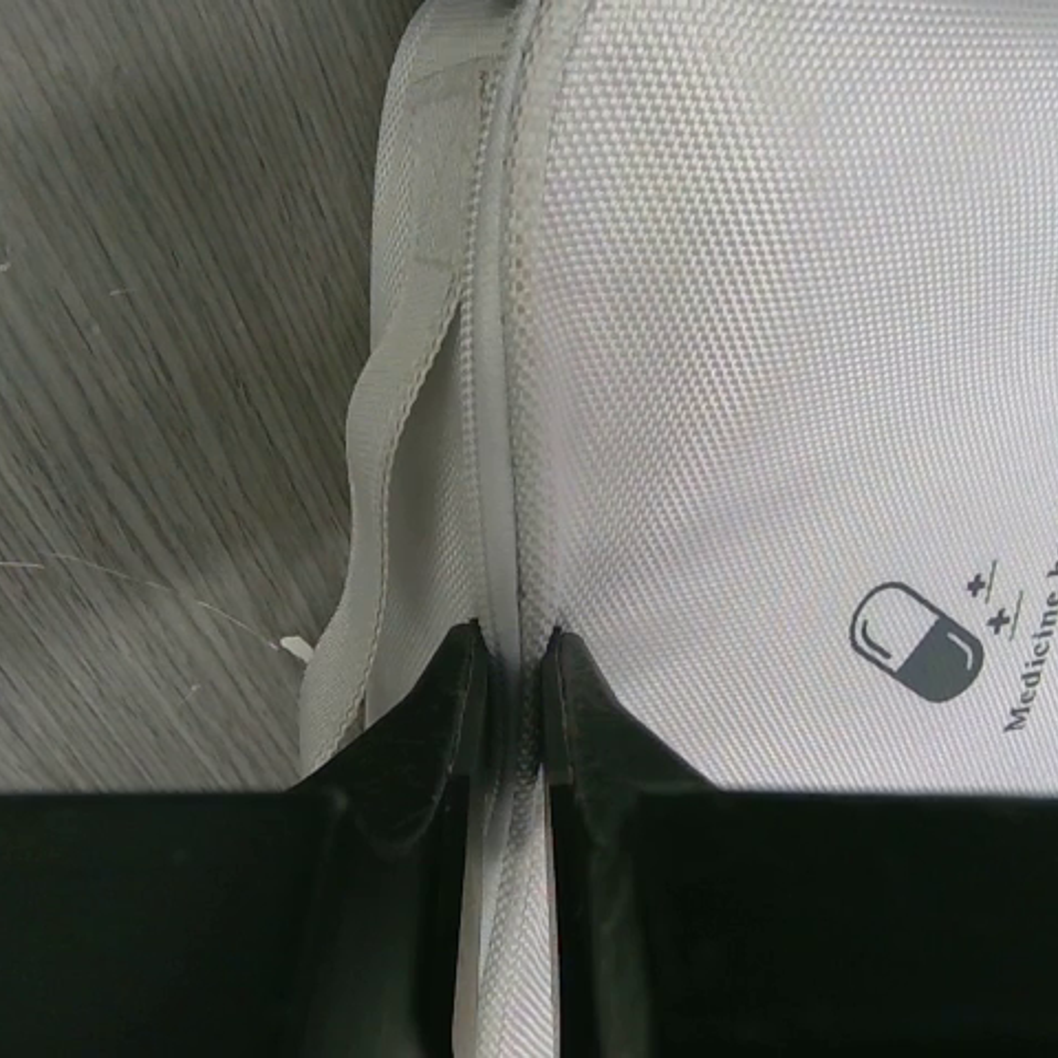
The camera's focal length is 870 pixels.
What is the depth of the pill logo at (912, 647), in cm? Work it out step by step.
Physical size ≈ 1.7 cm
Endpoints: (892, 676), (940, 611)
Apparent size = √((940 - 892)² + (676 - 611)²) = 81 px
Depth = focal length × physical size / apparent size = 870 × 1.7 / 81 = 18.3 cm
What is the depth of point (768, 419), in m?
0.142
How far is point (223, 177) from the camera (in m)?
0.170
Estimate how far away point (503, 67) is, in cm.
11.0
